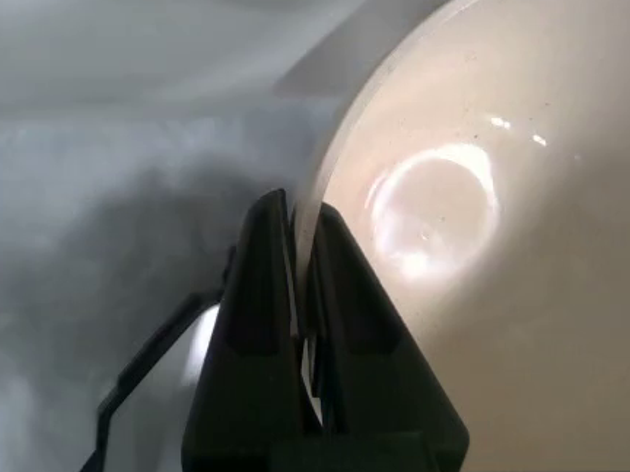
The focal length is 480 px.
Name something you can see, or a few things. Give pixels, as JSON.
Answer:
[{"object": "bowl", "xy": [522, 216]}]

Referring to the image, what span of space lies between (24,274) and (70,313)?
3.15 inches

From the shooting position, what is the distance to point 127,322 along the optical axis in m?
0.641

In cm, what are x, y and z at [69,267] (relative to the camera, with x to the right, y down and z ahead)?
(-33.0, 4.2, 60.2)

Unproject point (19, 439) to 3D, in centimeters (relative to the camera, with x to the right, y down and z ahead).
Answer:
(-40.8, 28.2, 60.7)

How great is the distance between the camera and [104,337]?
2.070ft

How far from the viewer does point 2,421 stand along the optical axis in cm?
59.5

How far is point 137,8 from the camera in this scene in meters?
0.218

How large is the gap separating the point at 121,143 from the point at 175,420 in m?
0.365

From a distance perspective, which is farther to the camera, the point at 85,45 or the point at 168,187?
the point at 168,187

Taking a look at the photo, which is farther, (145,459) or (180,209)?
(180,209)

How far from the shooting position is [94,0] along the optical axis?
7.97 inches

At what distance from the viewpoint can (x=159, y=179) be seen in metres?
0.635

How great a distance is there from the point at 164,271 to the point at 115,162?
0.540ft

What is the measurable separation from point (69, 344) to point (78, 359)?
0.079 feet

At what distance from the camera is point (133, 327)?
644mm

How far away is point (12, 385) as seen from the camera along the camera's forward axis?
593 mm

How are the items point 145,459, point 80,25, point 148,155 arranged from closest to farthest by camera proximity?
point 80,25 < point 145,459 < point 148,155
